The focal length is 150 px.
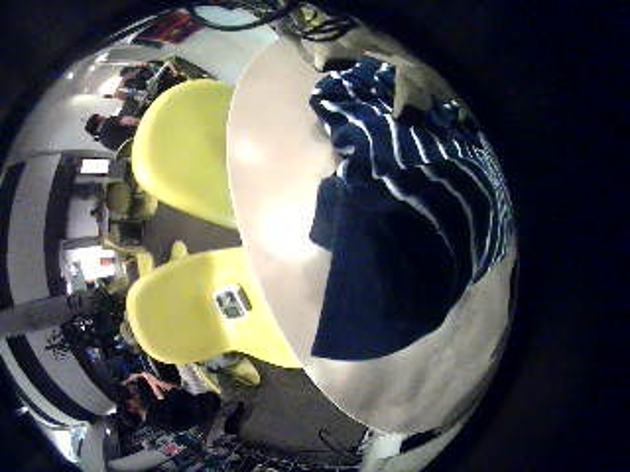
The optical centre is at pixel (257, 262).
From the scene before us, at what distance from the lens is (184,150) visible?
0.833 ft

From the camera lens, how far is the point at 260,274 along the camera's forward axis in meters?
0.158

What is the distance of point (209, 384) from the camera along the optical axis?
91.2cm

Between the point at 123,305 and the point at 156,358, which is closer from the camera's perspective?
the point at 156,358

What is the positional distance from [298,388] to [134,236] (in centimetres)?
368.1

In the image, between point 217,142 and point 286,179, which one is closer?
point 286,179

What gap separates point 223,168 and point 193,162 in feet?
0.244

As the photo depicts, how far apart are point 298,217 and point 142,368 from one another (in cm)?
172.6

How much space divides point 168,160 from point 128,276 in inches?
110.34

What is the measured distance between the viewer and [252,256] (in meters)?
0.161

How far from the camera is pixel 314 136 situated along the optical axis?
0.106 meters

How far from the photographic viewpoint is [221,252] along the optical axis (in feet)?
2.012

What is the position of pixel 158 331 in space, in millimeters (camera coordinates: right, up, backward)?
(-378, -272, -474)

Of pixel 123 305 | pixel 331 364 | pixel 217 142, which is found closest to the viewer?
pixel 331 364

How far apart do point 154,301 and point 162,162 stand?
0.469 metres

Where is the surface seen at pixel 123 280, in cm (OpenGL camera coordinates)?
(-233.7, -32.9, -202.6)

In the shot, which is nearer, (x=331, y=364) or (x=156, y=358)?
(x=331, y=364)

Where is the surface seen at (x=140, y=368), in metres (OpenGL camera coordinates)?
(-1.075, -1.005, -0.940)

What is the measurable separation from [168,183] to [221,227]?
105.9 cm

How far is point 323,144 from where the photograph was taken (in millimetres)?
104

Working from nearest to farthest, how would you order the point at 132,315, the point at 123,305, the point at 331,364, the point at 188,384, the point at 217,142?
the point at 331,364 < the point at 217,142 < the point at 132,315 < the point at 188,384 < the point at 123,305

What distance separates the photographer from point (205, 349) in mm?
588

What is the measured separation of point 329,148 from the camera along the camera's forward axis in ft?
0.334
